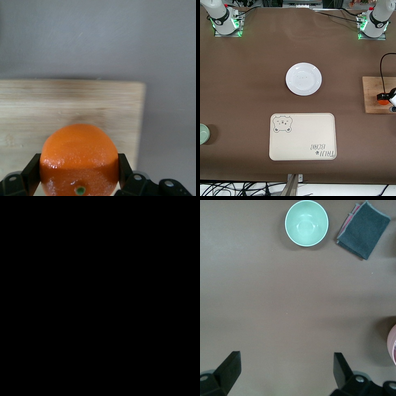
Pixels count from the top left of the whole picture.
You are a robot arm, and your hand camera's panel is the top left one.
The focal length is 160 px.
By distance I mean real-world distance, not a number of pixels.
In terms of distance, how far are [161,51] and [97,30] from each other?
3.63 inches

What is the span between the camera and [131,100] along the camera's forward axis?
217 mm

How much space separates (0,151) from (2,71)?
0.359ft

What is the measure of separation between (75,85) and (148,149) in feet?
0.51

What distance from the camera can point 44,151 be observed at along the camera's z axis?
0.13 meters

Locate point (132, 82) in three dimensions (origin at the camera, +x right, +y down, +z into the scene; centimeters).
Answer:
(4.6, -2.1, 21.6)

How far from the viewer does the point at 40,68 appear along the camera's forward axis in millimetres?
202

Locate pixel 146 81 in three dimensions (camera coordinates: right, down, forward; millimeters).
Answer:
(69, -23, 227)

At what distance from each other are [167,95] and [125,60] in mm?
83

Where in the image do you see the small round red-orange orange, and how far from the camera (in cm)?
[79, 161], 11.8 cm

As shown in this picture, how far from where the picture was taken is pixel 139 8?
0.665 feet

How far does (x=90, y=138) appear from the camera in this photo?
0.431 feet

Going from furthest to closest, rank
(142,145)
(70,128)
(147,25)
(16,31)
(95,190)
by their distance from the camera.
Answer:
(142,145), (147,25), (16,31), (70,128), (95,190)

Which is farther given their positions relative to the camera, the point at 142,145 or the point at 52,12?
the point at 142,145

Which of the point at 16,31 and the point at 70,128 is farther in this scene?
the point at 16,31

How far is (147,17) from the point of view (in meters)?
0.21

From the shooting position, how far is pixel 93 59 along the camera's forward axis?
0.686ft

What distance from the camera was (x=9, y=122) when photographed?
20.0 cm
